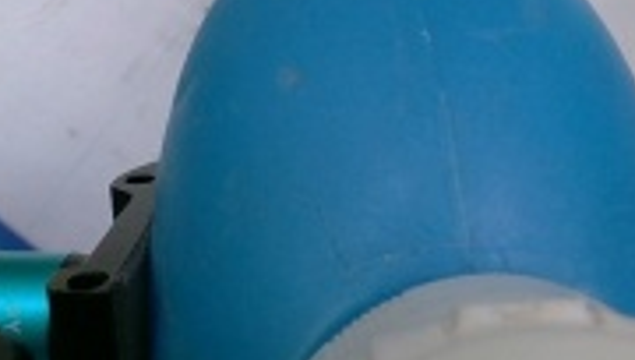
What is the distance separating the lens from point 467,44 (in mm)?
87

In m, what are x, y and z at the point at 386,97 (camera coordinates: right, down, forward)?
(0.008, -0.009, 0.083)

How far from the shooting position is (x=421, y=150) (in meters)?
0.080

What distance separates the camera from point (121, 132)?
0.395 metres

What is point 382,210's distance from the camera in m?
0.078

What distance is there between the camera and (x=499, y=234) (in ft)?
0.255

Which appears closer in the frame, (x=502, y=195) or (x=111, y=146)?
(x=502, y=195)

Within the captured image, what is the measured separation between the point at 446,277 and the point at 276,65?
0.103ft

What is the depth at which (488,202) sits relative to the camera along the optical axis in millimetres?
79

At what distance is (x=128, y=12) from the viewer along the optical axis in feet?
1.288

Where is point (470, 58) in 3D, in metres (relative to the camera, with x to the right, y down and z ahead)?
(0.017, -0.014, 0.086)

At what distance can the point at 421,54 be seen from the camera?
86 millimetres

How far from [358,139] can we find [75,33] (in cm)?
34.3

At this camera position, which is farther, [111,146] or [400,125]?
[111,146]

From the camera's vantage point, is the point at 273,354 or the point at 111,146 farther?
the point at 111,146

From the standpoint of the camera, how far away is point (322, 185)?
3.18 inches

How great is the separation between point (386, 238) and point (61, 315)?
3.6 centimetres

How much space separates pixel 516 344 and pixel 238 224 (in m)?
0.035

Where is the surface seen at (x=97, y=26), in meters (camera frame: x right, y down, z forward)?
(-0.112, -0.078, 0.392)
